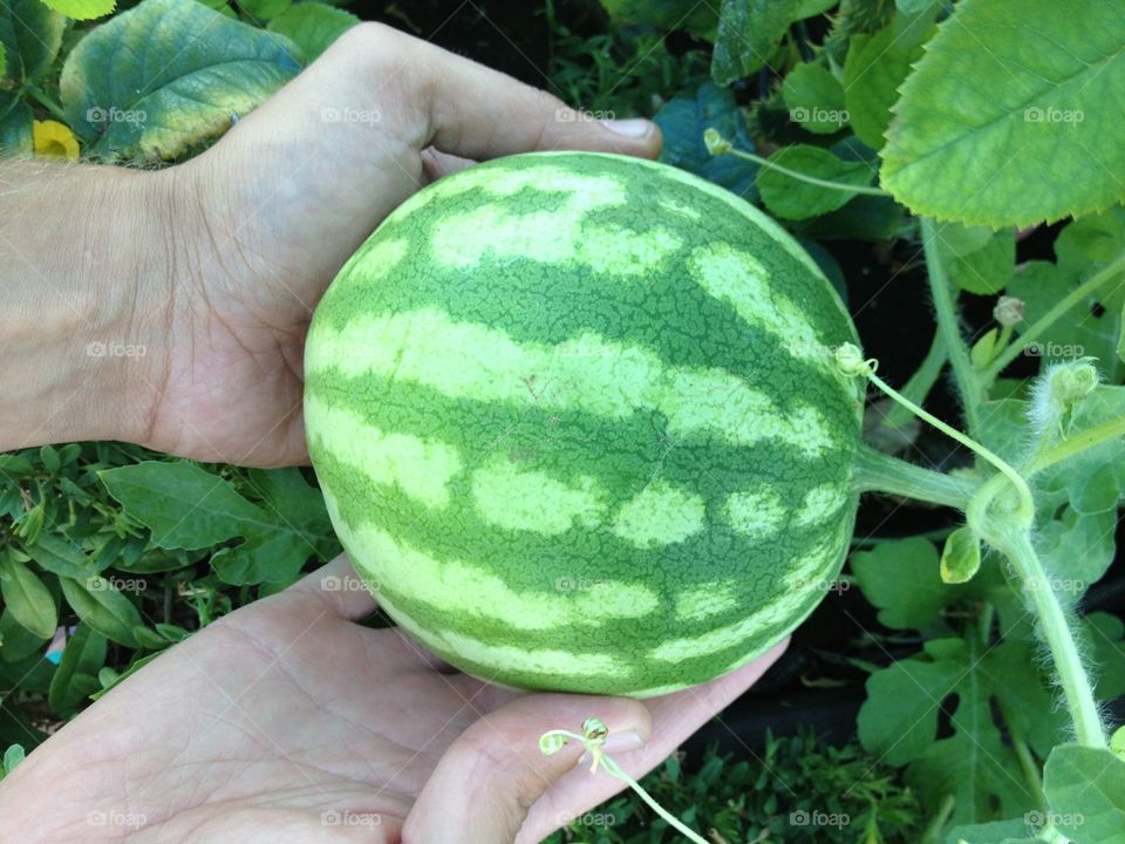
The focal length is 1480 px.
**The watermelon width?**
13.6 cm wide.

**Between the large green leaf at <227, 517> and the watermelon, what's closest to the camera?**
The watermelon, by the look of it.

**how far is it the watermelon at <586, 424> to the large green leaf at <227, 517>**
It comes to 16.6 cm.

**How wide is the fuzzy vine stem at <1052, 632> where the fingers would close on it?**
Just about 0.7 cm.

